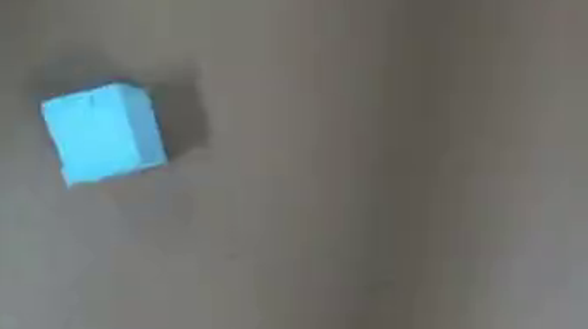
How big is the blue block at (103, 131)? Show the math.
Real span: about 7.6 cm
Opposite edges: (55, 144), (156, 119)
Span in the image = sqrt((156 - 55)^2 + (144 - 119)^2) = 104 px
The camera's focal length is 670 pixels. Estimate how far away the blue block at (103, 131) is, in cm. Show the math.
Depth = focal length * real span / span in the image = 670 * 7.6 / 104 = 49.0 cm
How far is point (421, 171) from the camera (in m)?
0.548
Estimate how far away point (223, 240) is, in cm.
55.6
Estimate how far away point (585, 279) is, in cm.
56.5
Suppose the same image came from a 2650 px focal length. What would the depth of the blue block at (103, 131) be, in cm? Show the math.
Depth = focal length * real span / span in the image = 2650 * 7.6 / 104 = 193.7 cm
